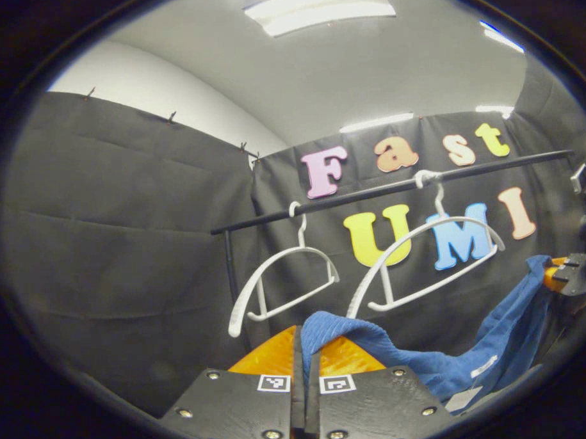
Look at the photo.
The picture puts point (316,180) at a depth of 1.162 m.
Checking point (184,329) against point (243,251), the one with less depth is point (184,329).
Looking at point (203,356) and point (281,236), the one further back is point (281,236).
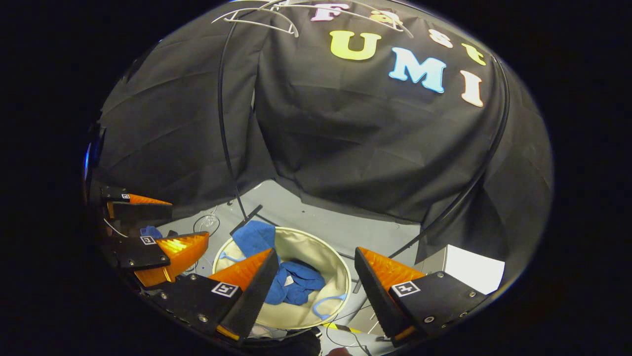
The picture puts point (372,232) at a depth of 0.945 m.
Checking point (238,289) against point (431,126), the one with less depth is point (238,289).
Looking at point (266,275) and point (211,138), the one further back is point (211,138).
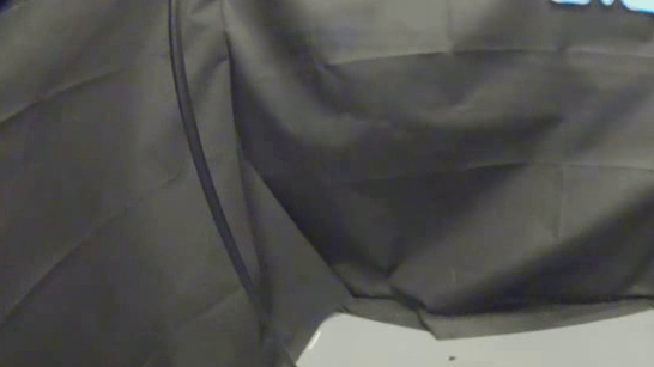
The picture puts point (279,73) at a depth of 1.046 m.
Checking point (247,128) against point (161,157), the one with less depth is point (161,157).
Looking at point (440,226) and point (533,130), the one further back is point (440,226).
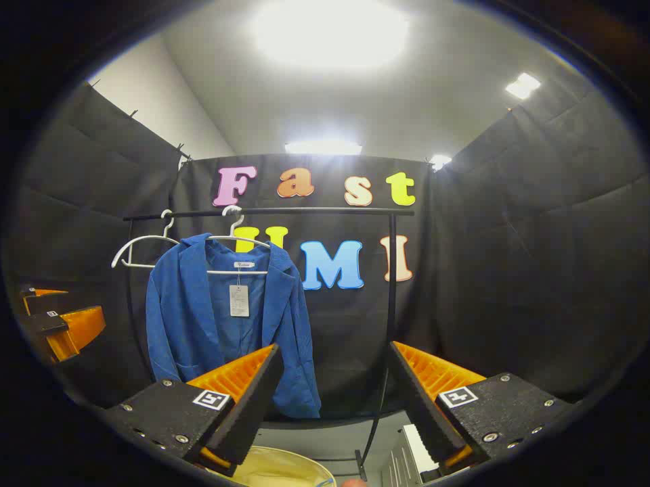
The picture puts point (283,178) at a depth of 1.311 m.
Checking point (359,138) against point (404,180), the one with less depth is point (404,180).
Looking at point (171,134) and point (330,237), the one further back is point (171,134).
